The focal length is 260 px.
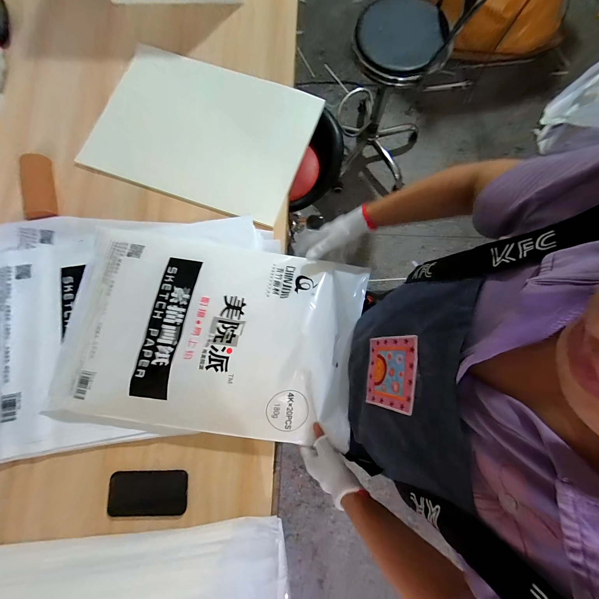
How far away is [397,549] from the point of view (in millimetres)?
374

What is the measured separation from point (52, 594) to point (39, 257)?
599mm

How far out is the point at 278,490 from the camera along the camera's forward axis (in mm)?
1210

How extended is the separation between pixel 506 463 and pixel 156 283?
586 mm

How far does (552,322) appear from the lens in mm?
171

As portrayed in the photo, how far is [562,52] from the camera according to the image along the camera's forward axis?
1.537m

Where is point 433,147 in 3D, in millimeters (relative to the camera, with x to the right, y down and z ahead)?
(759, -858, 1496)

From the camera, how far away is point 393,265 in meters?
1.409

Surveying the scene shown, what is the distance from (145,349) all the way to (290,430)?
1.043 ft

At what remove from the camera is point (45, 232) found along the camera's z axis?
1.966 feet

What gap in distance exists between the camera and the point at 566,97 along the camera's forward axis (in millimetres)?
1185

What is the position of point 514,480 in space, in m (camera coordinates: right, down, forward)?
(0.142, 0.119, 0.175)

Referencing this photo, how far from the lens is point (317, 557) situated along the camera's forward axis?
119.4 centimetres

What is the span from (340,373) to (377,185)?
1.337 meters

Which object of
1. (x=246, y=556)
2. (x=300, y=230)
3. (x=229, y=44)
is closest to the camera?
(x=246, y=556)

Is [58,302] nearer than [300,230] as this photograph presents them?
Yes

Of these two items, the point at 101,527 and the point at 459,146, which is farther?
the point at 459,146

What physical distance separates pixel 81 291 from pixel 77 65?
0.625 meters

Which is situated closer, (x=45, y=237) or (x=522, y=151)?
(x=45, y=237)

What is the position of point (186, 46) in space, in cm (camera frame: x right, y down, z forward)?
(-34.7, -77.4, 81.1)

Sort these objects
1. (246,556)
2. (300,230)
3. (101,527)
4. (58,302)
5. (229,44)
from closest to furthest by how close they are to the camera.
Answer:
(246,556)
(101,527)
(58,302)
(229,44)
(300,230)

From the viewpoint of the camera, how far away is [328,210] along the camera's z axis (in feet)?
4.736

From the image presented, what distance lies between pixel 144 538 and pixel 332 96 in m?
2.057
